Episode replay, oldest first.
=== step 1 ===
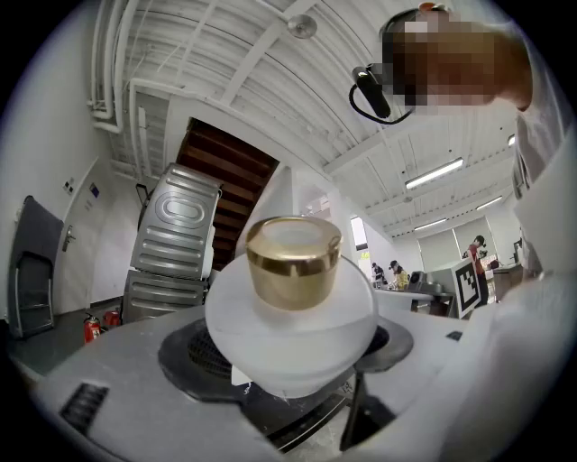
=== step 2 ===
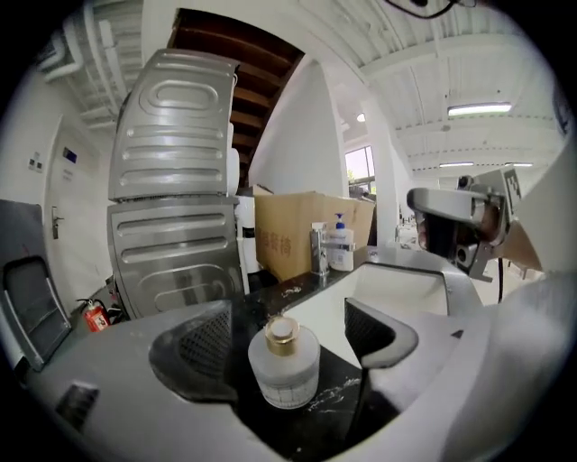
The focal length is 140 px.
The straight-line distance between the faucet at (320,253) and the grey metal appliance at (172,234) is 2 feet.
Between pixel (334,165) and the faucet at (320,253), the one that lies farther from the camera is pixel (334,165).
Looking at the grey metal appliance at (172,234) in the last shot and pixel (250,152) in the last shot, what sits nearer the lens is the grey metal appliance at (172,234) in the last shot.
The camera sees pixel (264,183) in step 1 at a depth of 7 feet.
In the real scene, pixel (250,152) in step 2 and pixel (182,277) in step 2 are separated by 6 feet, point to point.
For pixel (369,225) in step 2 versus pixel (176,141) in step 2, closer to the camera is pixel (176,141) in step 2.
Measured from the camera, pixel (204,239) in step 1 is 3 feet away.
